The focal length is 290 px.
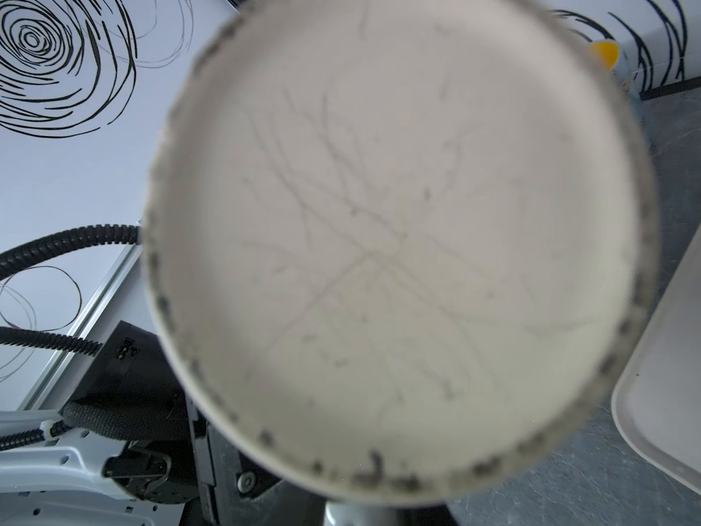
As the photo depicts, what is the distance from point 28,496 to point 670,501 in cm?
57.7

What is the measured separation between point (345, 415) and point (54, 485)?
1.094ft

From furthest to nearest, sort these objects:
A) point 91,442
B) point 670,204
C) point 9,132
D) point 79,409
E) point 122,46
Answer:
1. point 122,46
2. point 9,132
3. point 670,204
4. point 91,442
5. point 79,409

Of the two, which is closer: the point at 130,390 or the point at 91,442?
the point at 130,390

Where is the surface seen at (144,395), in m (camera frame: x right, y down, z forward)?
(-0.127, 0.077, 0.186)

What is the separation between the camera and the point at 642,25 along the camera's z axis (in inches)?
12.83

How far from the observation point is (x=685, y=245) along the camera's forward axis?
0.249 meters

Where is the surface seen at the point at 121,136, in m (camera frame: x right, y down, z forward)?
(-0.451, -0.234, 0.589)

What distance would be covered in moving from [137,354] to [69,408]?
0.038 m

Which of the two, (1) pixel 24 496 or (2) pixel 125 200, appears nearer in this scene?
(1) pixel 24 496

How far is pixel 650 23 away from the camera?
0.320 metres

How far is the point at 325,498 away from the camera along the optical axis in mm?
57

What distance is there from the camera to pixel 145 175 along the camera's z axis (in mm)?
611

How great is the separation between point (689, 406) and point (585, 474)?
0.087 metres

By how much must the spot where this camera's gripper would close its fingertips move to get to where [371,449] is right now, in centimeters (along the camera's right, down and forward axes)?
(0.3, -1.6, -3.8)

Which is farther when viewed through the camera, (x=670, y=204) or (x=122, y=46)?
(x=122, y=46)

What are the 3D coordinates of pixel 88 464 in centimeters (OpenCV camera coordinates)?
(-19.6, 14.2, 22.6)

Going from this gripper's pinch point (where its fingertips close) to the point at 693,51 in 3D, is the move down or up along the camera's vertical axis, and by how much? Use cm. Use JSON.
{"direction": "up", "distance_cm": 27.2}

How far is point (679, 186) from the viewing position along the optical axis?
272 millimetres

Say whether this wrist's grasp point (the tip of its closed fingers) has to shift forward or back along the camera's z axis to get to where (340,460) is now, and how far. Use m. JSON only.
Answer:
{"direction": "back", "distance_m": 0.039}

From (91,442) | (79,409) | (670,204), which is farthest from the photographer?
(670,204)

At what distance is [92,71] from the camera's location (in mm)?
561

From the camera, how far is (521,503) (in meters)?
0.253

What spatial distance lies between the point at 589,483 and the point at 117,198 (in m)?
0.802

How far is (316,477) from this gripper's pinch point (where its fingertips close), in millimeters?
44

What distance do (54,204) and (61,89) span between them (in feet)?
0.641

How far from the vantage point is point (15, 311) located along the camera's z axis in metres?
0.556
